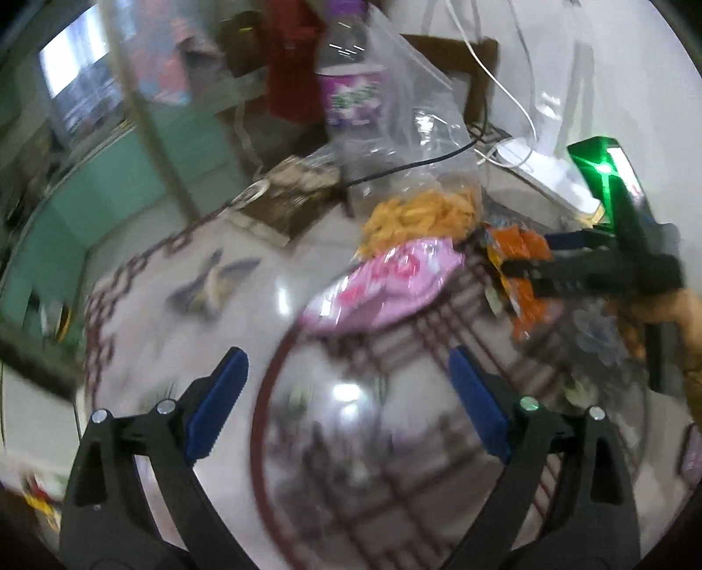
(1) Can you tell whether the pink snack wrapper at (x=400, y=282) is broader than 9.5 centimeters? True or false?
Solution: false
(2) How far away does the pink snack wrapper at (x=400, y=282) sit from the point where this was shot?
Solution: 0.233 meters
